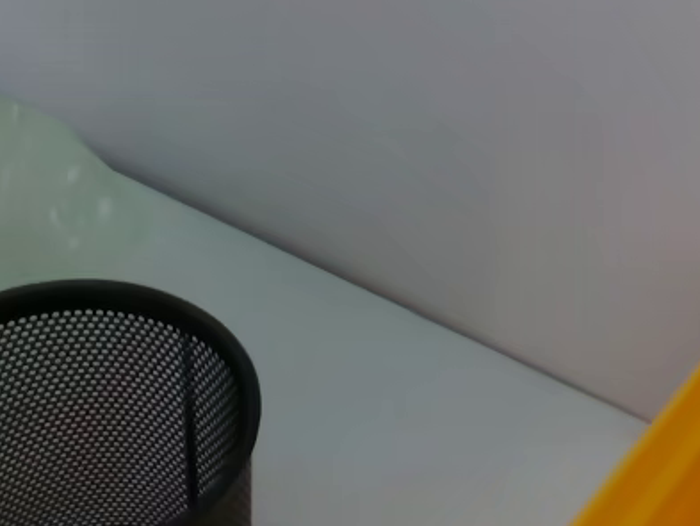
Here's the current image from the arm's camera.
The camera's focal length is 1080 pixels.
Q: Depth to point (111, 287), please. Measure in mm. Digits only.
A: 259
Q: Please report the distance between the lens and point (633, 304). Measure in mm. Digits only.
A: 353
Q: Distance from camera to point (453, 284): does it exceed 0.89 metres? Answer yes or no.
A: No.
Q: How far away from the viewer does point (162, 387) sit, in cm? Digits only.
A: 27.1
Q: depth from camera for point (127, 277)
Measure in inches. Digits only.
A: 16.4
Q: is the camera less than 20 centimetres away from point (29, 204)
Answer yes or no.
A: No.
